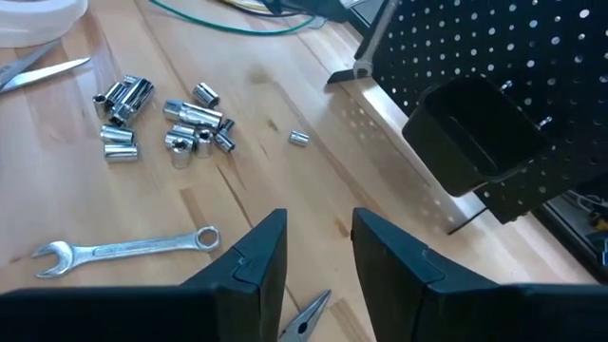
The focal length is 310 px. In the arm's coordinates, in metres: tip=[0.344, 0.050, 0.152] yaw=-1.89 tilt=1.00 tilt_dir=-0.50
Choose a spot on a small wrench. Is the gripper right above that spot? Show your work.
Small wrench: pixel (74, 256)
Where the gripper would land: (255, 313)
Offset right in the picture: about -0.138 m
Offset up in the picture: about 0.030 m
Picture right, in the arm's axes = (cos(yaw), sin(yaw)) = (cos(-1.89), sin(-1.89)) = (-0.314, -0.949)
Picture up, in the arm's axes = (-sin(yaw), cos(yaw)) = (0.949, -0.314)
Move = offset right * picture right + offset up * picture up = -0.138 * (-0.314, -0.949) + 0.030 * (0.949, -0.314) = (0.072, 0.122) m
Target = tip + move = (0.344, 0.050) + (0.072, 0.122) = (0.416, 0.172) m
Length of the move = sqrt(0.072^2 + 0.122^2) = 0.142 m
Lined up (within 0.02 m)? 0.142 >= 0.02, so no
